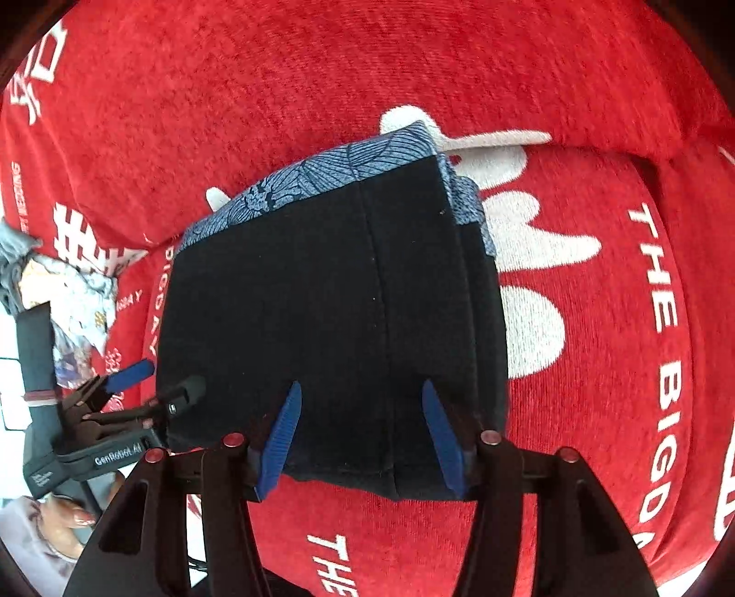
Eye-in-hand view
Question: I need to know: is pixel (312,418) over 6 cm from the camera?
Answer: yes

Question: I'd like the distance from the camera to pixel (160,153). Answer in cm. Use a full sentence.
Answer: The photo places pixel (160,153) at a depth of 20.6 cm.

Question: I want the depth gap: how far behind pixel (298,459) is pixel (280,246)? Answer in cm. Use a full sentence.
Answer: The camera's distance to pixel (280,246) is greater than its distance to pixel (298,459) by 2.9 cm.

Question: What's the distance from my viewpoint to pixel (436,108)? Answer in cm. Use a full sentence.
Answer: Measured from the camera, pixel (436,108) is 14.7 cm away.

